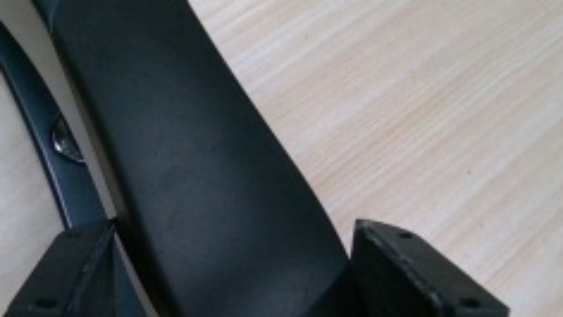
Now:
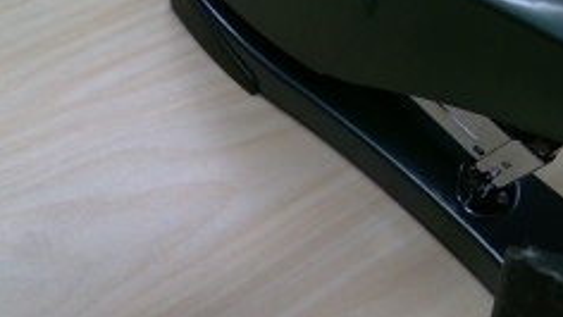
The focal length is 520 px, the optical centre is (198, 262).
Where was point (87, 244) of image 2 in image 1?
out of view
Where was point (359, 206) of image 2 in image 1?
hidden
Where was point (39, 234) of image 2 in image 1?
out of view
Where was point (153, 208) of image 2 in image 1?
out of view
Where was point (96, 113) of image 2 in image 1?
out of view
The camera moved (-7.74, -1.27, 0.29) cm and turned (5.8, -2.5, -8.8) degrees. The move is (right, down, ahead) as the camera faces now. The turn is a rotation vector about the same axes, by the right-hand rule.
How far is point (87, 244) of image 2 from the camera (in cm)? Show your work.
Same point in image 1: out of view, so can't triangulate
Depth by eye ≈ 16.9 cm
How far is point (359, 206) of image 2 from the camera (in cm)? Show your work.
Same point in image 1: hidden, so can't triangulate
Depth by eye ≈ 19.0 cm
